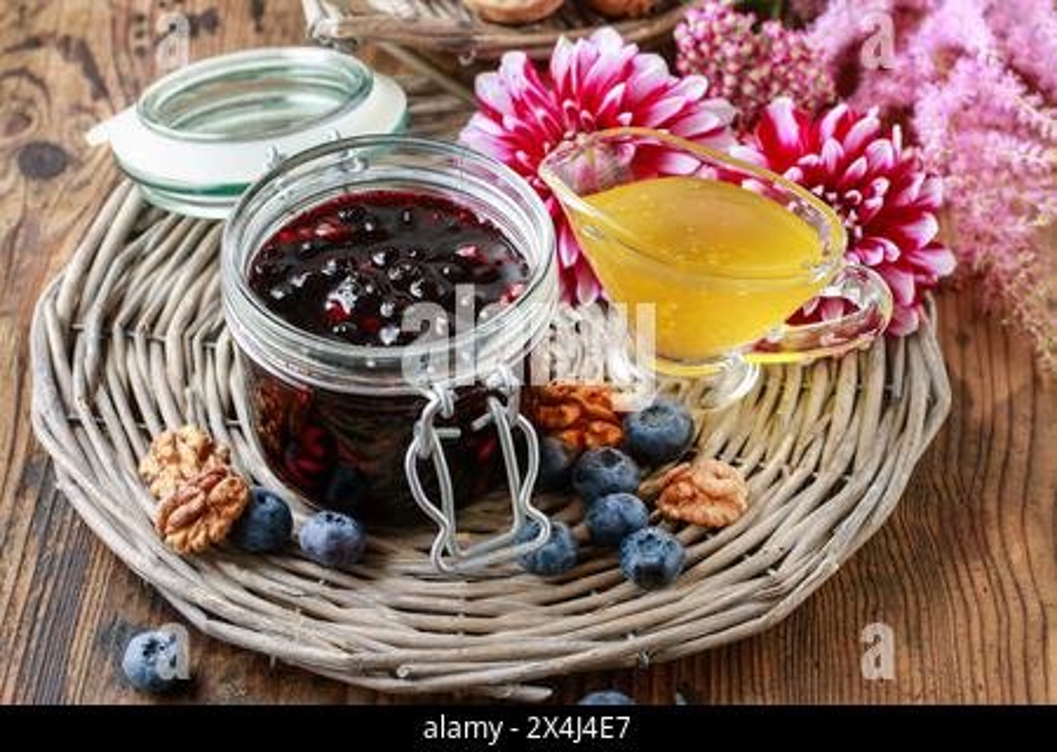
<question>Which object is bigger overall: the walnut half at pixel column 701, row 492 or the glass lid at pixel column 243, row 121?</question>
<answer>glass lid</answer>
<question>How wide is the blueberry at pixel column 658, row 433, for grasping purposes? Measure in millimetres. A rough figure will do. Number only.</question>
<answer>20</answer>
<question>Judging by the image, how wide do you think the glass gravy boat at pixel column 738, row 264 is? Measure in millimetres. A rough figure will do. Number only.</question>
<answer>65</answer>
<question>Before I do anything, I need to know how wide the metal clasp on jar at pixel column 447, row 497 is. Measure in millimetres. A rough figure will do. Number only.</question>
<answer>34</answer>
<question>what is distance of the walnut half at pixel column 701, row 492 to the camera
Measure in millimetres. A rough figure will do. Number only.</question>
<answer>644</answer>
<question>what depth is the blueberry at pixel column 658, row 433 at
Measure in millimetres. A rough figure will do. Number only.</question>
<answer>657</answer>
